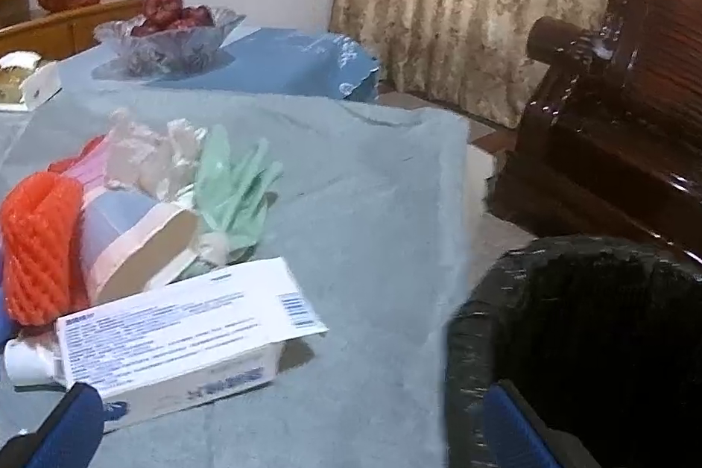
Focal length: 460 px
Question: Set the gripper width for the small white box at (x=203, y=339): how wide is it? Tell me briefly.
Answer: Around 64 mm, I'd say.

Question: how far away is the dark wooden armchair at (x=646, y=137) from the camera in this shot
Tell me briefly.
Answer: 1078 mm or so.

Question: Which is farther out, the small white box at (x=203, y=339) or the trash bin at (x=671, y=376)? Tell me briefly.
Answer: Probably the trash bin.

